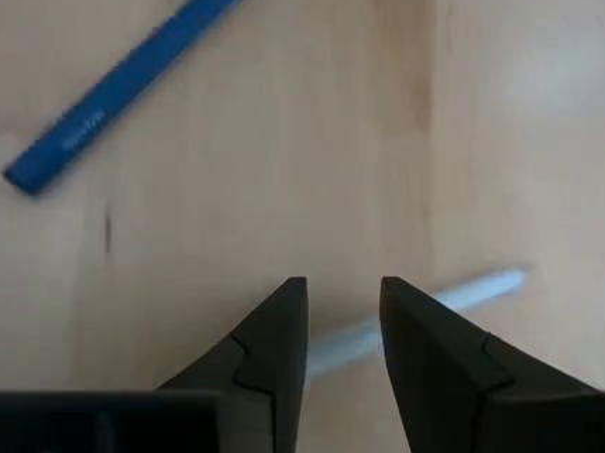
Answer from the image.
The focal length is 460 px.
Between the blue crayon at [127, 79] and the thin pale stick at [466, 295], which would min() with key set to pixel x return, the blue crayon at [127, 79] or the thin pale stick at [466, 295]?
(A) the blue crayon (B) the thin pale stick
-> A
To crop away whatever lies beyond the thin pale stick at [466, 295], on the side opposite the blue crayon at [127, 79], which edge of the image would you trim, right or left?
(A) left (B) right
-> B
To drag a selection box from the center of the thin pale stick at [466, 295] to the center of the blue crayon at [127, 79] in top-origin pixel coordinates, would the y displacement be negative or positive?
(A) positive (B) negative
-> B
